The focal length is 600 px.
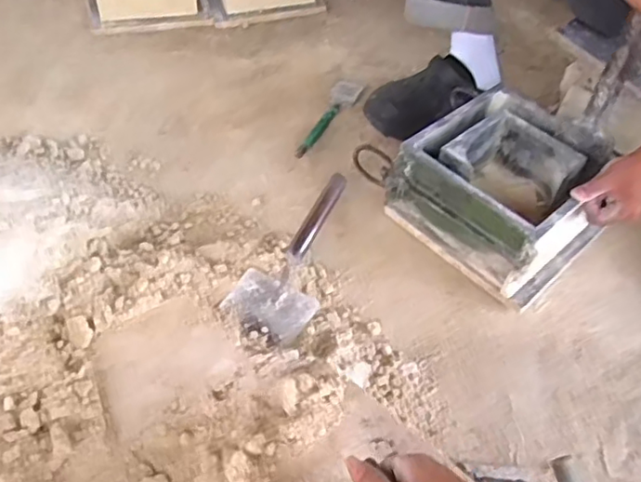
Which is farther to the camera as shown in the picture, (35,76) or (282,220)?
(35,76)

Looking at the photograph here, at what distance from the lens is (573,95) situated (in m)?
0.994

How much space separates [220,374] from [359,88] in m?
0.615

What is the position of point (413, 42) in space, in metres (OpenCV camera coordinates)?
(0.188, -0.400, 1.218)

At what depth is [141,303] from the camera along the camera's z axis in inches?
28.89

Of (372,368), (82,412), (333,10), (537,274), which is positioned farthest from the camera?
(333,10)

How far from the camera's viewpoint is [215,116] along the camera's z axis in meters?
1.059

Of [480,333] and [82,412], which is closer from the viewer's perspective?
[82,412]

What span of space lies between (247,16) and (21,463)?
37.50 inches

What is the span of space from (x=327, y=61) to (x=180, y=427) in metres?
0.777

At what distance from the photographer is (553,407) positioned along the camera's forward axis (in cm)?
75.0

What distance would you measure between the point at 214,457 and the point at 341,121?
24.38 inches

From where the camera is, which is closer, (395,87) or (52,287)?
(52,287)

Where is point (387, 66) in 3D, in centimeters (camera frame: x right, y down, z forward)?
(12.4, -32.1, 111.4)

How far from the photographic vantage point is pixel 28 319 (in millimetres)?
716

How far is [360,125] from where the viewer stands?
1.038m

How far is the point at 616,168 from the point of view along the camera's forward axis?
77.8 centimetres

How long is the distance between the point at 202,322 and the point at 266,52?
669 millimetres

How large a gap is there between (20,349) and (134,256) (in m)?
0.175

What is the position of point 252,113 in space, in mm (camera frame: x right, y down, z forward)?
(-119, -222, 1057)

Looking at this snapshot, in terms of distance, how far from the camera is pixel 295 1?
1257 mm

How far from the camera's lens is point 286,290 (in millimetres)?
791

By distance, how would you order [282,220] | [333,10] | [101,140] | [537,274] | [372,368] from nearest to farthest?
[372,368], [537,274], [282,220], [101,140], [333,10]
